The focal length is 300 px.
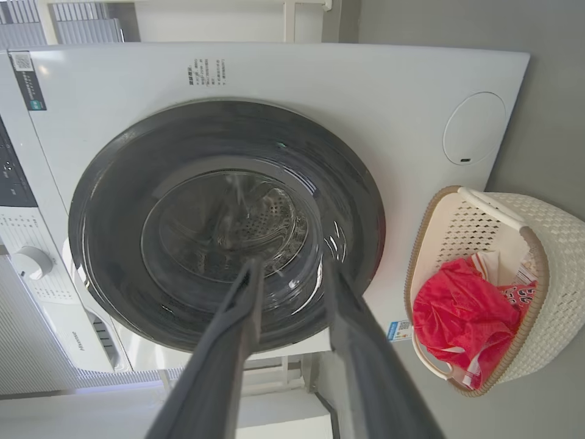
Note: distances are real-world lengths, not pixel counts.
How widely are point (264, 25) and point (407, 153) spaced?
2.616 ft

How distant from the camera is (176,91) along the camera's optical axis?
349 millimetres

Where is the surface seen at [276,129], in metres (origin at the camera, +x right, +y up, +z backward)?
(-0.019, 0.104, -0.342)

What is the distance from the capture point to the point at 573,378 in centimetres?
39.1

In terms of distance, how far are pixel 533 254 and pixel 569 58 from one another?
10.89 inches

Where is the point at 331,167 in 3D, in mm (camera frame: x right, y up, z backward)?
(49, 66, -383)

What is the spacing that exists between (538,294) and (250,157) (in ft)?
1.132

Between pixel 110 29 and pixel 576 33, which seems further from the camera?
pixel 110 29

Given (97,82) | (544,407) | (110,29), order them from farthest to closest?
(110,29)
(544,407)
(97,82)

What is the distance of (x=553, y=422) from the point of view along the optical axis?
420 mm

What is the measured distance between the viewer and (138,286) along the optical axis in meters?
0.461

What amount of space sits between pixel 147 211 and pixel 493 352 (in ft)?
1.581

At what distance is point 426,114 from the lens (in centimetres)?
41.0

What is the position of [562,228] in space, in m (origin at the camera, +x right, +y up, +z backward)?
(0.303, -0.010, -0.334)

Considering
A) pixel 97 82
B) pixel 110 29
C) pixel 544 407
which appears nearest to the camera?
pixel 97 82

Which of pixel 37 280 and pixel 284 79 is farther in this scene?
pixel 37 280

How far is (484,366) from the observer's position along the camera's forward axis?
371 millimetres

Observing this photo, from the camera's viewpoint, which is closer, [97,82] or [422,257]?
[97,82]

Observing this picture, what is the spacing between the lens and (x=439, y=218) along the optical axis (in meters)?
0.483

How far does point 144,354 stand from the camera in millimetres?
567

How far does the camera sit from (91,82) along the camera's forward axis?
0.328 metres

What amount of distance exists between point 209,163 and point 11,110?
0.242 meters

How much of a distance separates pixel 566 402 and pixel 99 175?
2.230 feet
